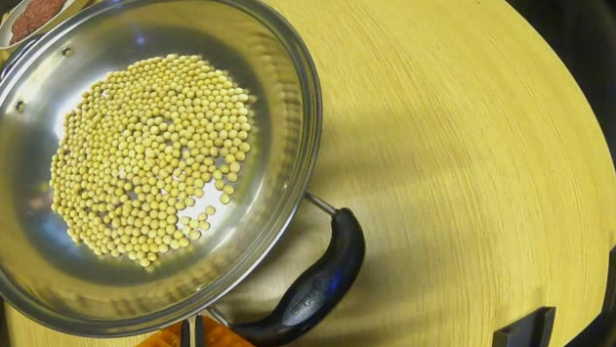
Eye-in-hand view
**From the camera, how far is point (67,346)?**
approximately 0.167 m

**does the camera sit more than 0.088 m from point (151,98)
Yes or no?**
yes

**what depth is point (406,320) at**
approximately 0.186 m

